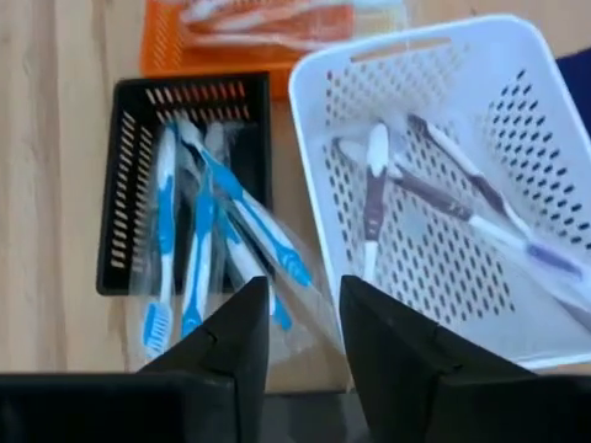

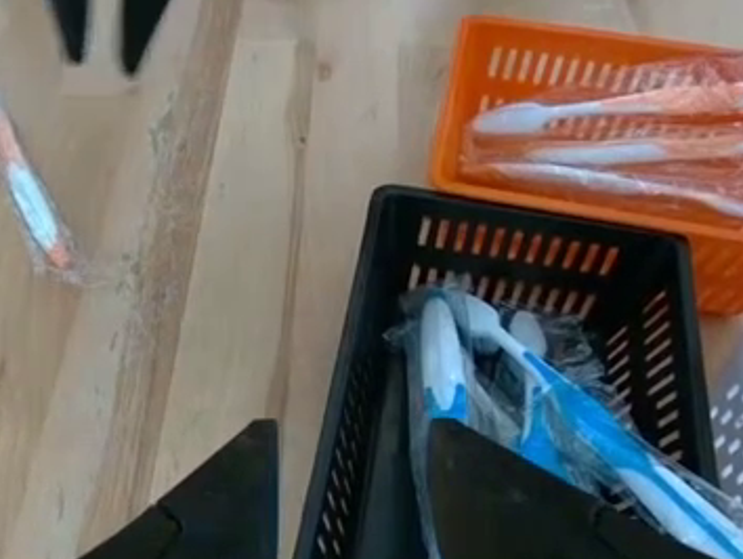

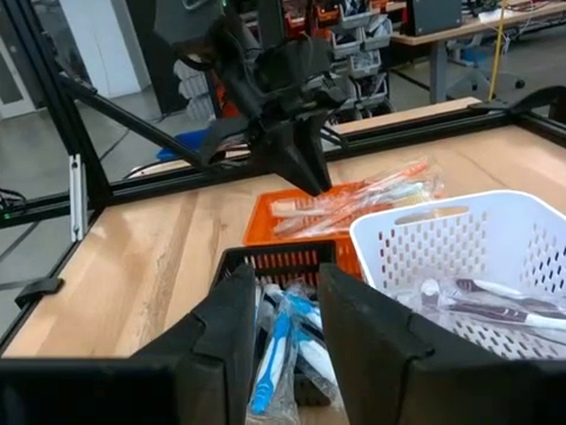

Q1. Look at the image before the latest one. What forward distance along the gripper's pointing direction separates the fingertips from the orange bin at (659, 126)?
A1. Ignoring sideways offset, the orange bin at (659, 126) is ahead of the fingertips along the gripper's pointing direction by 0.195 m.

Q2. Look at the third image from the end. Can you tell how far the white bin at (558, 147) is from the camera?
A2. The distance between the lens and the white bin at (558, 147) is 0.223 m.

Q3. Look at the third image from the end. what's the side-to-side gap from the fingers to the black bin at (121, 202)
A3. Laterally, the black bin at (121, 202) lies away from the gripper tips by 0.109 m left.

